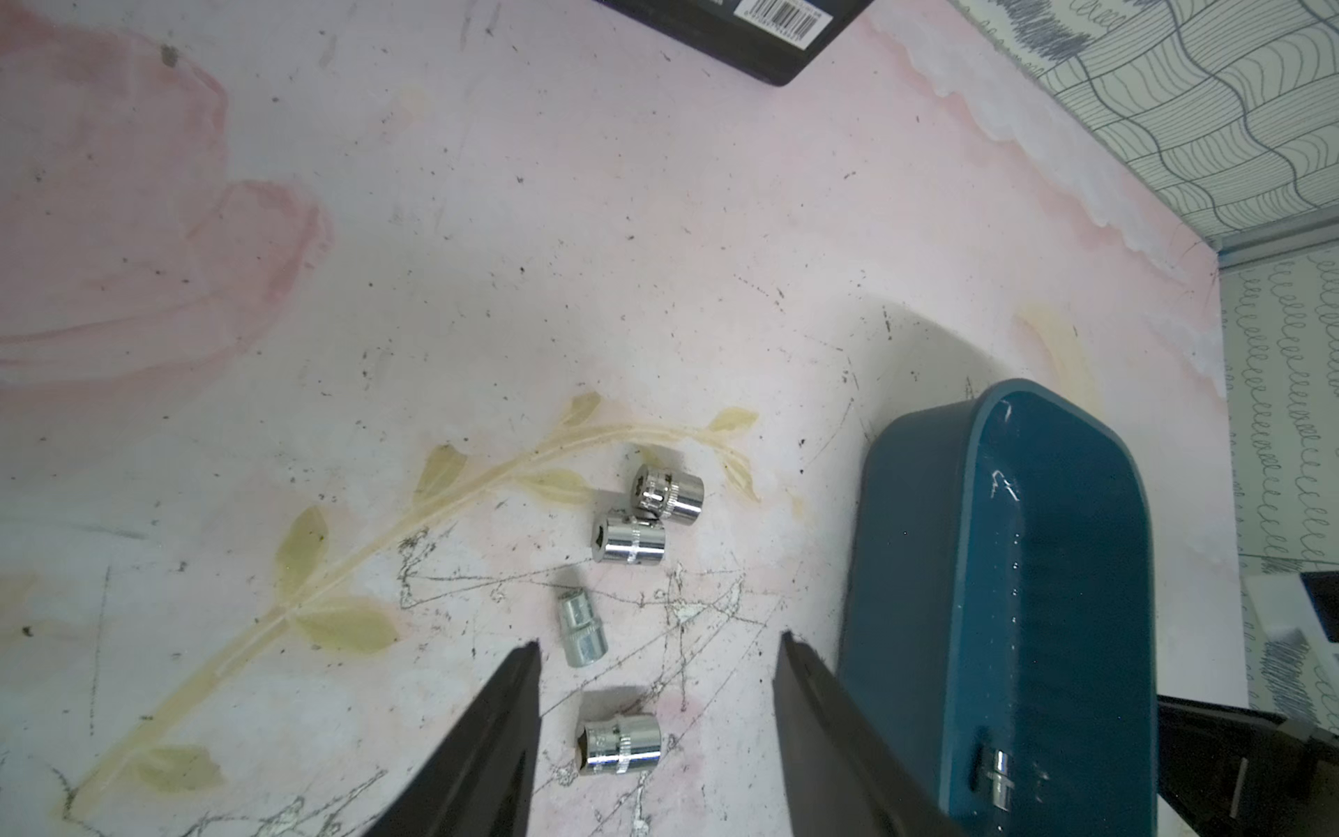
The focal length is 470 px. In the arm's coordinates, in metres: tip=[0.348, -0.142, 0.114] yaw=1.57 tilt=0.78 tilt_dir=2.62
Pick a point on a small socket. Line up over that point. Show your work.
Small socket: at (667, 492)
Where the gripper would land: (550, 593)
Offset right in the image: about 0.041 m
Offset up in the image: about 0.036 m
Image right, in the arm's axes = (cos(yaw), sin(yaw)) = (cos(1.57), sin(1.57)) = (0.001, 1.000)
Image up, in the arm's axes = (-sin(yaw), cos(yaw)) = (-1.000, 0.001)
Move = offset right * image right + offset up * image up = 0.041 * (0.001, 1.000) + 0.036 * (-1.000, 0.001) = (-0.036, 0.041) m
Target = tip + move = (0.348, -0.142) + (-0.036, 0.041) = (0.312, -0.101) m
Length of the move = sqrt((-0.036)^2 + 0.041^2) = 0.055 m
Lined up to begin with (within 0.02 m)? 0.055 >= 0.02, so no
